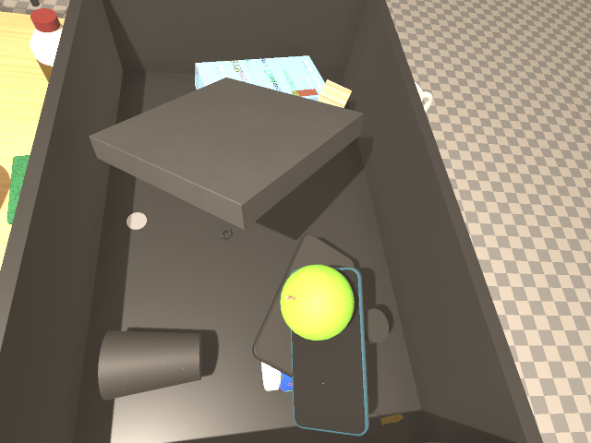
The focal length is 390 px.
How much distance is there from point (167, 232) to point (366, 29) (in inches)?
16.38

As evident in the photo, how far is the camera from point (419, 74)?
5.621 ft

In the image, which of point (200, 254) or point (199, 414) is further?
point (200, 254)

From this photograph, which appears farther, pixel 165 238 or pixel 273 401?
pixel 165 238

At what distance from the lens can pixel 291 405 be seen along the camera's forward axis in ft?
1.414

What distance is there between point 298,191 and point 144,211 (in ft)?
0.707

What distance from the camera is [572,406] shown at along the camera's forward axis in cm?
110.7

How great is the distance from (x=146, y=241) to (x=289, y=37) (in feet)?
1.256

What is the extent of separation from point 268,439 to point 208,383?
8.8cm

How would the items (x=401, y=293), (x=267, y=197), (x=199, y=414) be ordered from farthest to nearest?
(x=401, y=293) > (x=199, y=414) > (x=267, y=197)

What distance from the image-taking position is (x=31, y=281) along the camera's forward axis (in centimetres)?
31.5

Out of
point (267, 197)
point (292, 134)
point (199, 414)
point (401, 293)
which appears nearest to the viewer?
point (267, 197)

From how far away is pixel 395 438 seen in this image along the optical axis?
43.0 cm

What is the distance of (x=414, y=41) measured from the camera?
71.66 inches

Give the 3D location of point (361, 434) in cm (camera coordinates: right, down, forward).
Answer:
(5.9, 19.2, 34.8)

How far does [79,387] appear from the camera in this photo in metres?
0.409

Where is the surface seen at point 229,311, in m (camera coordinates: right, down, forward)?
(-0.080, 0.110, 0.471)

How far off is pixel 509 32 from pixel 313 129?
6.882 feet

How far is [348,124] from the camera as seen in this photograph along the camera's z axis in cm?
40.4

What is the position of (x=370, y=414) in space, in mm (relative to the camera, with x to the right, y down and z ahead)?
(85, 218, 435)

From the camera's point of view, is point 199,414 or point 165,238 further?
point 165,238

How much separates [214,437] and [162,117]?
0.345 meters

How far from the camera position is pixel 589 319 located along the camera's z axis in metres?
1.249
